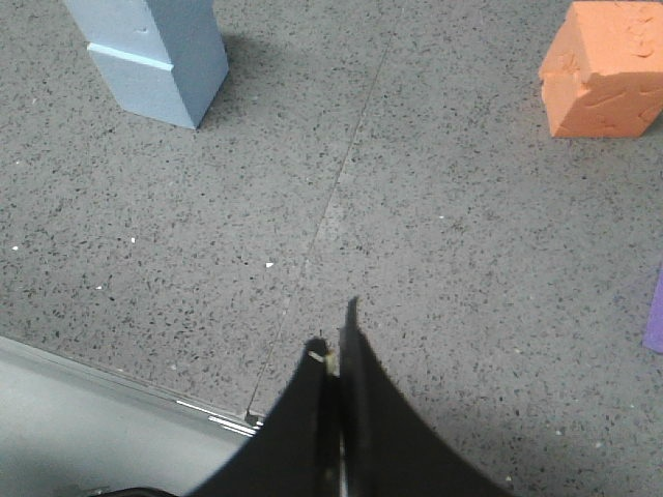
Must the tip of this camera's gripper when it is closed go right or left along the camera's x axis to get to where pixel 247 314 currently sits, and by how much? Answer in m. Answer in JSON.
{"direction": "left", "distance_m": 0.051}

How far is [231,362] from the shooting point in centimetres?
28.8

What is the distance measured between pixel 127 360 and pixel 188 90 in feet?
0.57

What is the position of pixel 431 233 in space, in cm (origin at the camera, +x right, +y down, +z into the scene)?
(6.5, -0.2, 32.1)

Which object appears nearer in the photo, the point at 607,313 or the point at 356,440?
the point at 356,440

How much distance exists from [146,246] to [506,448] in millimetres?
237

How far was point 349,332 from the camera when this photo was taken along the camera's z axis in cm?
11.5

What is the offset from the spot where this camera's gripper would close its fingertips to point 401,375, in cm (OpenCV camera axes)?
(3.7, 4.5, 16.6)

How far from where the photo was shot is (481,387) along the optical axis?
0.914 feet

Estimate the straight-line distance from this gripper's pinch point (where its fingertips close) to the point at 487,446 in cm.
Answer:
18.5

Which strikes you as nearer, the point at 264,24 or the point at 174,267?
the point at 174,267

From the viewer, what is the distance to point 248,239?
12.71 inches

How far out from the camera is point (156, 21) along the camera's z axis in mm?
286

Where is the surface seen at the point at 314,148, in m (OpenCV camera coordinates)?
(-0.010, -0.061, 0.353)

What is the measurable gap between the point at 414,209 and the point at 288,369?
0.420 ft

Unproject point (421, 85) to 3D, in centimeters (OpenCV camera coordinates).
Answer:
(6.8, -11.1, 37.6)

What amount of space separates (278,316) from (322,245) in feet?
0.17

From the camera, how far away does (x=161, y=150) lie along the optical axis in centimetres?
35.5

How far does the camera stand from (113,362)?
0.29 meters

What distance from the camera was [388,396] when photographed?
3.41 inches

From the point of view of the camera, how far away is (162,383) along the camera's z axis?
0.28 meters

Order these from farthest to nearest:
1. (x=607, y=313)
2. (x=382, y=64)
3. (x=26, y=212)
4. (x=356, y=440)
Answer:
(x=382, y=64)
(x=26, y=212)
(x=607, y=313)
(x=356, y=440)

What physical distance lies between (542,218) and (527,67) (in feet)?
0.42

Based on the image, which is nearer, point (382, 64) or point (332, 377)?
point (332, 377)

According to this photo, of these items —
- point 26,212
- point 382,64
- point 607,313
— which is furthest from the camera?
point 382,64

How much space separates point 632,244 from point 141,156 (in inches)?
12.71

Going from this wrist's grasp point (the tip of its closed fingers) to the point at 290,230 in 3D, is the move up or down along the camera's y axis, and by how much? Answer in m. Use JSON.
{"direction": "up", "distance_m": 0.036}
